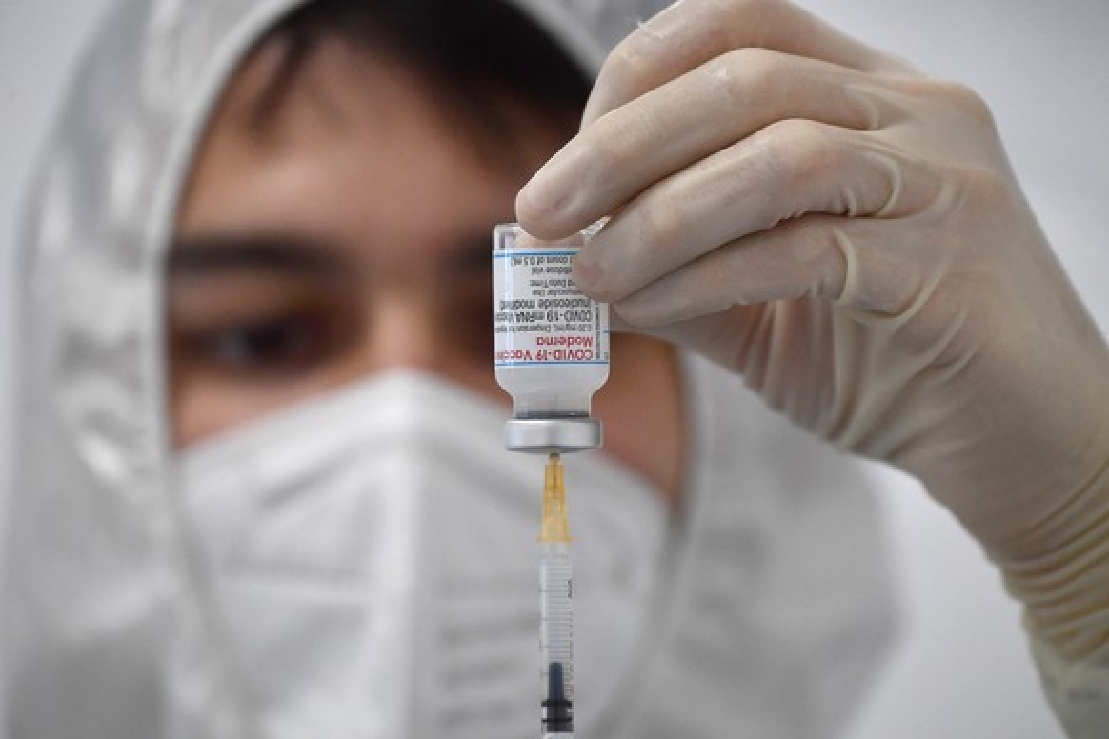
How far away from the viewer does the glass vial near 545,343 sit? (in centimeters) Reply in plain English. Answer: 35.7 centimetres, roughly.
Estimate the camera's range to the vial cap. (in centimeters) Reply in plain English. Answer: Around 35.4 centimetres.
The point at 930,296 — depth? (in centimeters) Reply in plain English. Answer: Approximately 40.0 centimetres.
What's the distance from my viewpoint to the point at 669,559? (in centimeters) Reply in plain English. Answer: 52.7 centimetres.
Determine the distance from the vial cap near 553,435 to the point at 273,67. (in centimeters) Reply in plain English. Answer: 21.1 centimetres
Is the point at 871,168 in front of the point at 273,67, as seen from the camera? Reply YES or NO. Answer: YES.
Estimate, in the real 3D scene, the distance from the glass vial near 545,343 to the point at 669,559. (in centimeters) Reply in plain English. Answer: Close to 18.5 centimetres.
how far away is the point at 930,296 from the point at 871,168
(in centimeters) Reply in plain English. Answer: Estimated: 3.5 centimetres.
